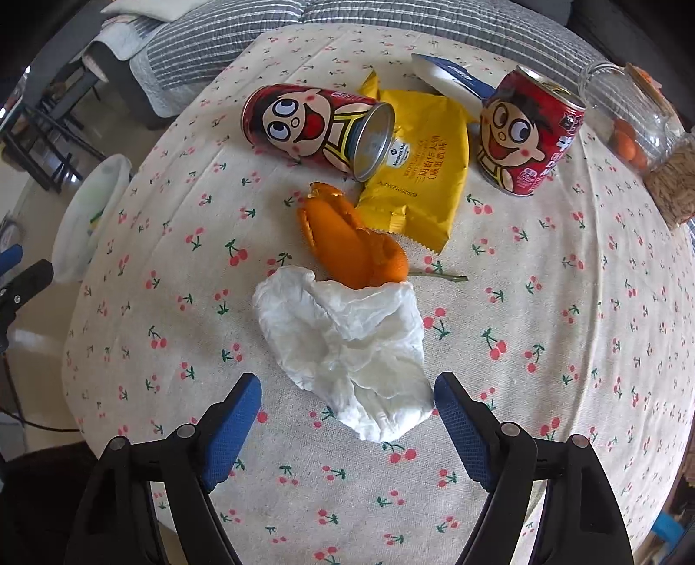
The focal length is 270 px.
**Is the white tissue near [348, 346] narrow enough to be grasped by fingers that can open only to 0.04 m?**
no

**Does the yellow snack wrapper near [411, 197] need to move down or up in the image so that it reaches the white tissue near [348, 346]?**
down

